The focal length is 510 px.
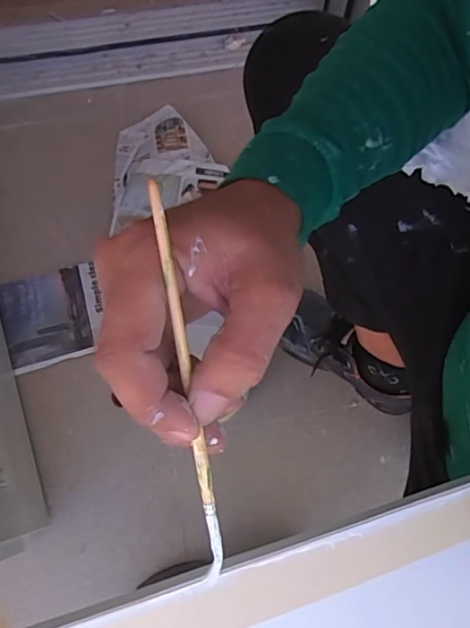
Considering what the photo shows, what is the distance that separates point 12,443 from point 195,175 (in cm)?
51.7

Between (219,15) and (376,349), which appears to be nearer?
(376,349)

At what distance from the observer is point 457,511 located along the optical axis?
0.882 ft

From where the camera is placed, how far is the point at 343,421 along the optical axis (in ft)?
2.602

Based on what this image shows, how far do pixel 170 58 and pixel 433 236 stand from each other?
737mm

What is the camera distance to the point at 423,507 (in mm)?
266

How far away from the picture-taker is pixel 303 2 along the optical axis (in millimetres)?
955

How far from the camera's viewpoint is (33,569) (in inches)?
29.14

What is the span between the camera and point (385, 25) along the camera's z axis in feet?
1.079

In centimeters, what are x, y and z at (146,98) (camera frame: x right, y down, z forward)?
(-16.6, -40.5, 96.2)

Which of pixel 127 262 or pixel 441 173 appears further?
pixel 441 173

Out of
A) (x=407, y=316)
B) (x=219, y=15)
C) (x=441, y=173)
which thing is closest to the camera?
(x=441, y=173)

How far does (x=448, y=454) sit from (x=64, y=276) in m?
0.674

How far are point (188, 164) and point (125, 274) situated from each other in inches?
28.34

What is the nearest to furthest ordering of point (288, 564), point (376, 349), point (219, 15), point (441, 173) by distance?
1. point (288, 564)
2. point (441, 173)
3. point (376, 349)
4. point (219, 15)

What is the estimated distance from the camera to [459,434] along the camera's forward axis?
0.374 metres

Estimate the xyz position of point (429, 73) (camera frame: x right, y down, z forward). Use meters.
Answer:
(0.125, -0.154, 0.326)

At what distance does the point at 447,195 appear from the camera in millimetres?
429

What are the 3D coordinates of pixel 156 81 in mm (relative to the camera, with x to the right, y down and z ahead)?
(-150, -442, 973)

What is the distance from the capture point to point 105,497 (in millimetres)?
775

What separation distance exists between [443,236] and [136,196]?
1.779ft

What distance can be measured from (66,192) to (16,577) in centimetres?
61.8

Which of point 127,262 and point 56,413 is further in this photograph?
point 56,413
